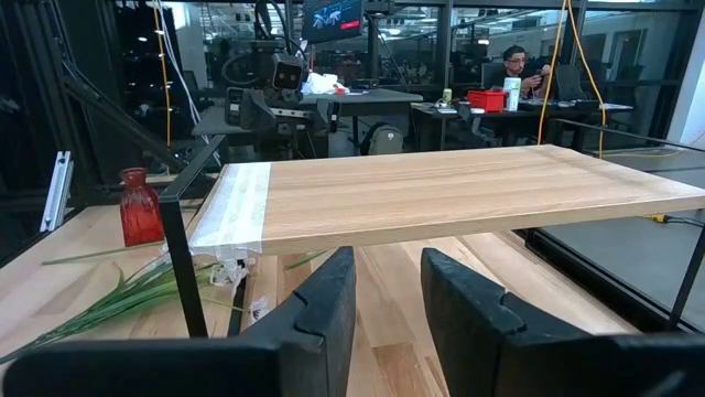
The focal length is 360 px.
Distance from camera to the spot at pixel <474, 34>: does it exceed 2 metres? (yes/no) Answer: Yes.
Give the depth of the spot at pixel <625, 42> relative to the camera. Answer: ~3.92 metres.
Which has the larger depth value, the spot at pixel <53, 175> or the spot at pixel <636, 39>? Answer: The spot at pixel <636, 39>.
Tell me how far into the scene the spot at pixel <50, 135> sits, measured from the camera. Answer: ~0.65 metres.
Please report the distance between the lens and the spot at pixel <459, 42>. Answer: ~3.72 metres.
Along the viewing direction, how far away is the spot at pixel <249, 212>? Answer: ~0.26 metres.
Length of the straight line joining the spot at pixel <53, 175> and the spot at pixel <636, 39>? Answer: ~5.16 metres.
Determine the distance from the spot at pixel <249, 212> to the spot at pixel <50, 135>. Answer: ~0.64 metres.
